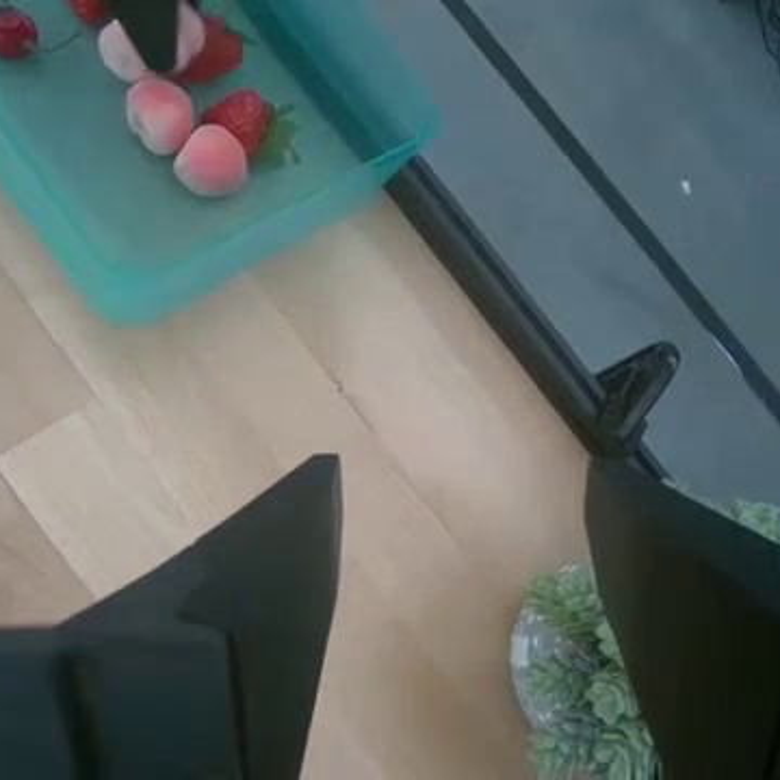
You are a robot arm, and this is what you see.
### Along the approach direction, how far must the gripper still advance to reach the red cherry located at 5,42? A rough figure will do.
In the gripper's forward direction, the gap from the tips to the red cherry located at 5,42 measures 261 millimetres.

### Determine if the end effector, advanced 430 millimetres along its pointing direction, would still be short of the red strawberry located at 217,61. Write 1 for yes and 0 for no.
0

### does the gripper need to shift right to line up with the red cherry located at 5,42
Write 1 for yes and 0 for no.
0

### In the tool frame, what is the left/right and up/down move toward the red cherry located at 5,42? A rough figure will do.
In the gripper's frame, pointing the fingers straight at the red cherry located at 5,42 calls for a shift of 192 millimetres left and 92 millimetres up.

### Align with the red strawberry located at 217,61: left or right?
To bring the tool in line with the red strawberry located at 217,61, nudge it left.

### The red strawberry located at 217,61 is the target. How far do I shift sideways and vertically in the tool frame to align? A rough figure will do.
The alignment correction needed for the red strawberry located at 217,61 in the gripper's own frame is 104 millimetres left and 87 millimetres up.

